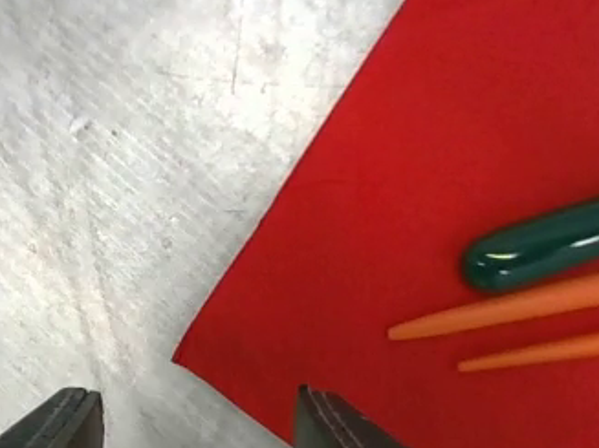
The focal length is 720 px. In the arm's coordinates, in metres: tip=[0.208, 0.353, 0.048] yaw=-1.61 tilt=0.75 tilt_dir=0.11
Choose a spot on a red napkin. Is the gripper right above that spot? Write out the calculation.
Red napkin: pixel (587, 46)
Where the gripper would land: (207, 354)
Gap right in the image ~ 0.091 m
Gap up in the image ~ 0.078 m
Image right, in the arm's axes = (cos(yaw), sin(yaw)) = (cos(-1.61), sin(-1.61)) = (-0.039, -0.999)
Image up, in the arm's axes = (-sin(yaw), cos(yaw)) = (0.999, -0.039)
Move = gap right * image right + gap up * image up = 0.091 * (-0.039, -0.999) + 0.078 * (0.999, -0.039) = (0.074, -0.094) m
Goal = tip + move = (0.208, 0.353) + (0.074, -0.094) = (0.282, 0.259) m
Length of the move = sqrt(0.074**2 + (-0.094)**2) = 0.120 m
Lined up (within 0.02 m)? 0.120 >= 0.02, so no
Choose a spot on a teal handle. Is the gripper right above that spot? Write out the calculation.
Teal handle: pixel (557, 242)
Where the gripper would land: (207, 354)
Gap right in the image ~ 0.084 m
Gap up in the image ~ 0.031 m
Image right, in the arm's axes = (cos(yaw), sin(yaw)) = (cos(-1.61), sin(-1.61)) = (-0.039, -0.999)
Image up, in the arm's axes = (-sin(yaw), cos(yaw)) = (0.999, -0.039)
Move = gap right * image right + gap up * image up = 0.084 * (-0.039, -0.999) + 0.031 * (0.999, -0.039) = (0.028, -0.085) m
Goal = tip + move = (0.208, 0.353) + (0.028, -0.085) = (0.236, 0.268) m
Length of the move = sqrt(0.028**2 + (-0.085)**2) = 0.089 m
Lined up (within 0.02 m)? 0.089 >= 0.02, so no
